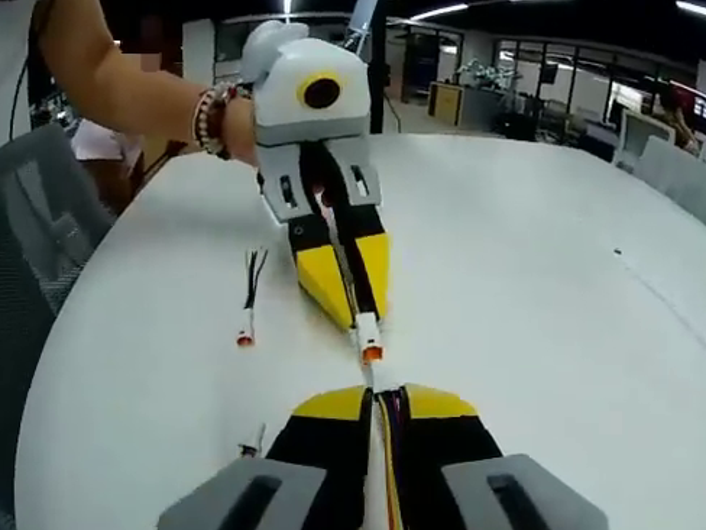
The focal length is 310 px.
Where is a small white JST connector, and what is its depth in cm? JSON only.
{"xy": [365, 322], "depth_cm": 16.8}
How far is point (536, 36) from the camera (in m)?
4.077
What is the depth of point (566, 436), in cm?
12.4
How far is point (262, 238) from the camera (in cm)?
27.3
